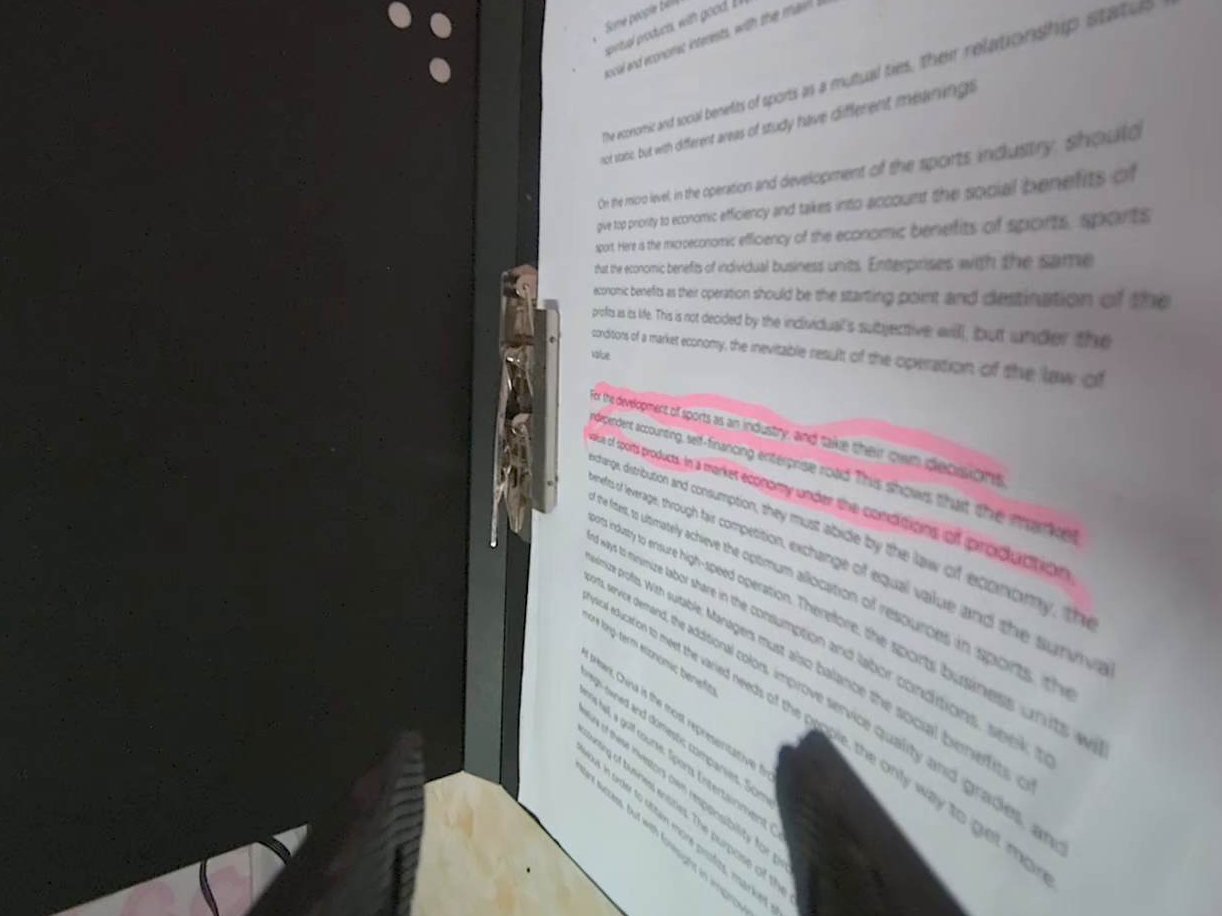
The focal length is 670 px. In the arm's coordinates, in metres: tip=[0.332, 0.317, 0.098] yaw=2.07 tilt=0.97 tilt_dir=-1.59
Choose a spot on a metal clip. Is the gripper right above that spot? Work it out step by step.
Metal clip: at (525, 407)
Where the gripper would land: (892, 617)
Error right in the image ~ -0.140 m
Error up in the image ~ 0.035 m
Image right, in the arm's axes = (cos(yaw), sin(yaw)) = (cos(2.07), sin(2.07)) = (-0.479, 0.878)
Image up, in the arm's axes = (-sin(yaw), cos(yaw)) = (-0.878, -0.479)
Move = error right * image right + error up * image up = -0.140 * (-0.479, 0.878) + 0.035 * (-0.878, -0.479) = (0.036, -0.140) m
New position = tip + move = (0.332, 0.317) + (0.036, -0.140) = (0.368, 0.177) m
Distance to move = sqrt(0.036**2 + (-0.140)**2) = 0.145 m
Lined up (within 0.02 m)? 0.145 >= 0.02, so no
